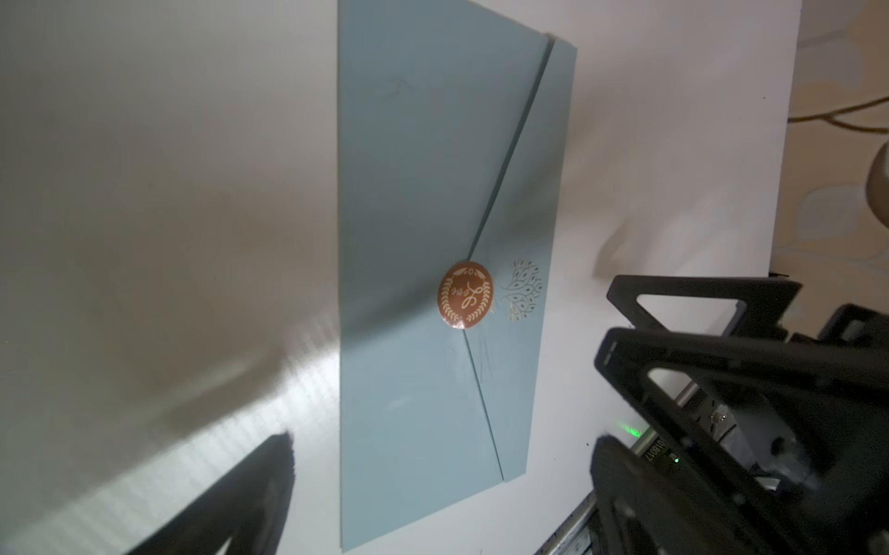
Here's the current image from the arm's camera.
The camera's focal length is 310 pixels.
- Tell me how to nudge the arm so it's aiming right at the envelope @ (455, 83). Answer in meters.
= 0.005 right, 0.096 up
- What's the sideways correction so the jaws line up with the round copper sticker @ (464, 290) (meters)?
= 0.010 right
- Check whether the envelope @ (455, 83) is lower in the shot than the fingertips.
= no
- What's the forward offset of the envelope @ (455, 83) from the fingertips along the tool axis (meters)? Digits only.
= 0.079
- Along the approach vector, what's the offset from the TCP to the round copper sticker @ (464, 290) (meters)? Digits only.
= 0.064
